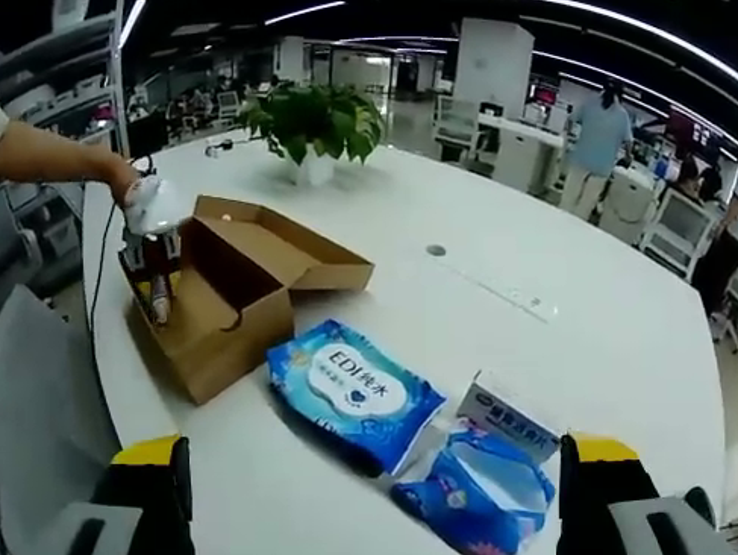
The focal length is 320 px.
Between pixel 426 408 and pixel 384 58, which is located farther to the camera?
pixel 384 58

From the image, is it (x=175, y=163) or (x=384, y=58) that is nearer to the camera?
(x=175, y=163)

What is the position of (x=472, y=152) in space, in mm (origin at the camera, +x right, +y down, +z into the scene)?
(1079, -1341, 3090)

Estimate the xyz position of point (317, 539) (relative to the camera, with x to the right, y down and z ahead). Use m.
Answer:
(-0.047, 0.228, 0.209)

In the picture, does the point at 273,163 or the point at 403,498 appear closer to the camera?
the point at 403,498

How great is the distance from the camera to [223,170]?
1004 millimetres

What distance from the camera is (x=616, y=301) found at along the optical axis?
51.5 cm

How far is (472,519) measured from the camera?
0.622 feet

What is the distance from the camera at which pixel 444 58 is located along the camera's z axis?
4.869 metres

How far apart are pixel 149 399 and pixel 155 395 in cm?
1.0

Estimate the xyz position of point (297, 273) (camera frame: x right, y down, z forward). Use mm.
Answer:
(-96, -6, 423)

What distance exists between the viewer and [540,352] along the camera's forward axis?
0.402m

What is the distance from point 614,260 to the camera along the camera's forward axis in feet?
2.157

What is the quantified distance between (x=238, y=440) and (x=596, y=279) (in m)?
0.713

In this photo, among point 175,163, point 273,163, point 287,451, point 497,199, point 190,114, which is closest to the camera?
point 287,451

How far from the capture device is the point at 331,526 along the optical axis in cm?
22.0

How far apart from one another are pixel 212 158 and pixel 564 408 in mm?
1396

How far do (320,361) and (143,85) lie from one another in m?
6.713

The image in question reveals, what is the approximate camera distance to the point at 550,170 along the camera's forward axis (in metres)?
2.872

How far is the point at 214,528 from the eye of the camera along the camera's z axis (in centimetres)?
20.1

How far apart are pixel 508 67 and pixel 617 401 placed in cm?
575.7

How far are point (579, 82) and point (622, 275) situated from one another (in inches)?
243.74

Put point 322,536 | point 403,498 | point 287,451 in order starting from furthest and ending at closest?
point 287,451, point 403,498, point 322,536
